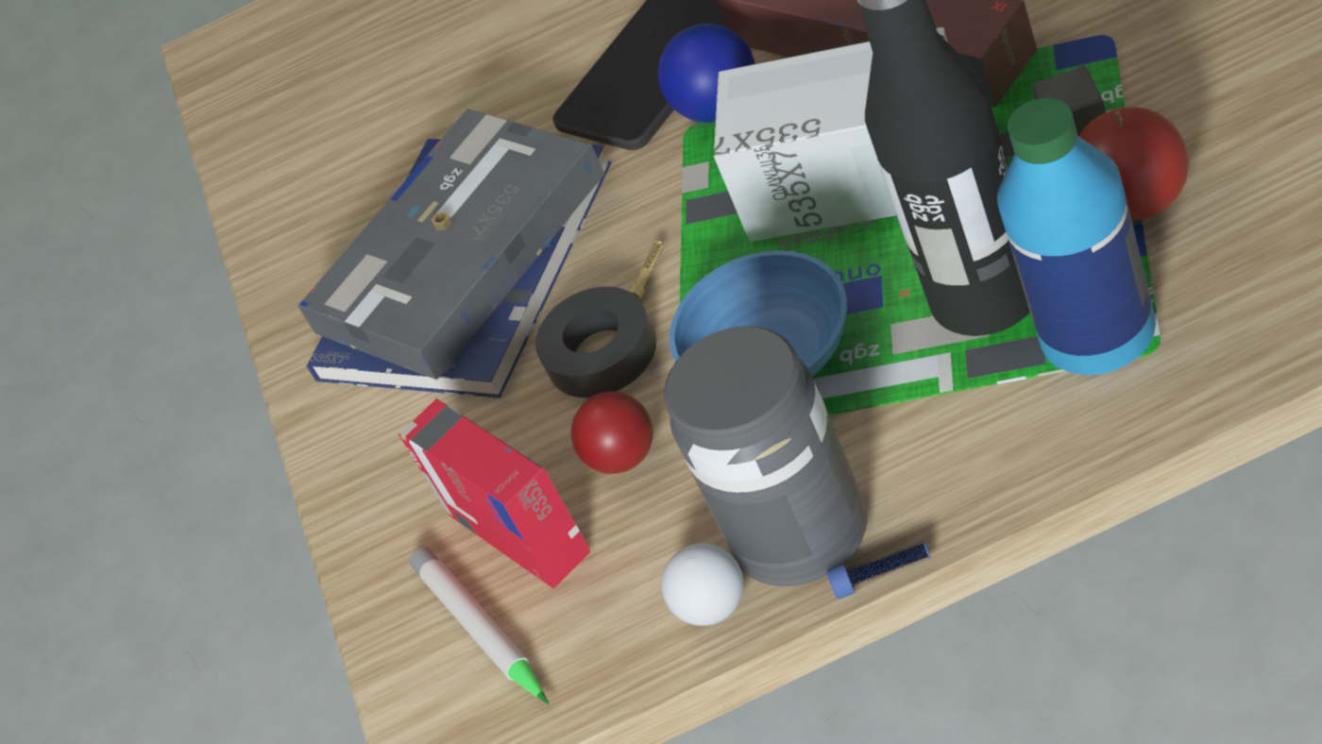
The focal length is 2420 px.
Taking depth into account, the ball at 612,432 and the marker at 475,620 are 12 cm apart.
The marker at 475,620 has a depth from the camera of 121 cm.
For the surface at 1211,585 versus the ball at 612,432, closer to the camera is the ball at 612,432.
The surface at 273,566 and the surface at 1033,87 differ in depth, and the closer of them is the surface at 1033,87.
